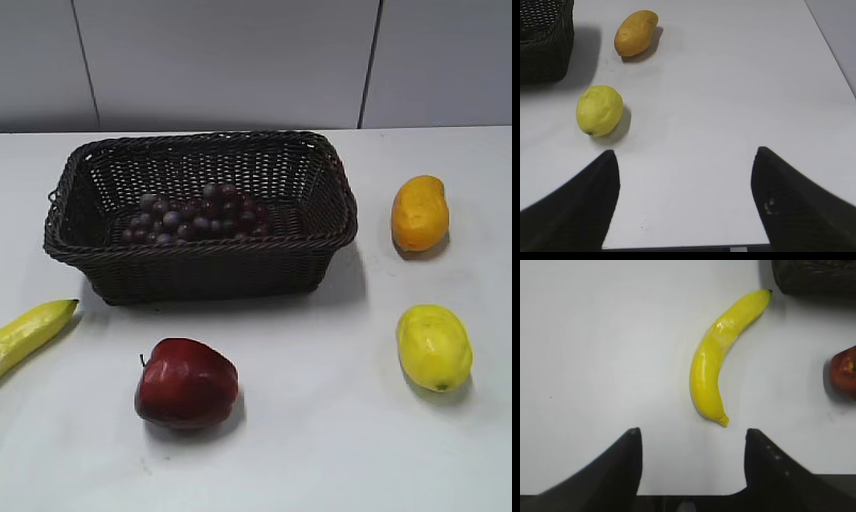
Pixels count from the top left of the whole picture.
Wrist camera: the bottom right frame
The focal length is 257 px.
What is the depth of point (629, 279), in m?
0.329
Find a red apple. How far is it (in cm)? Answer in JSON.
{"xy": [842, 371], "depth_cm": 30.1}
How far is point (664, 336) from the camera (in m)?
0.323
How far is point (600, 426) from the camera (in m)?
0.299
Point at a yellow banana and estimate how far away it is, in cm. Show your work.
Pixel: (722, 354)
Endpoints: (702, 415), (742, 297)
Size in the image = √((742 - 702)² + (415 - 297)²) = 125 px
Physical size ≈ 15.2 cm
Distance = focal length · physical size / size in the image = 257 · 15.2 / 125 = 31.3 cm
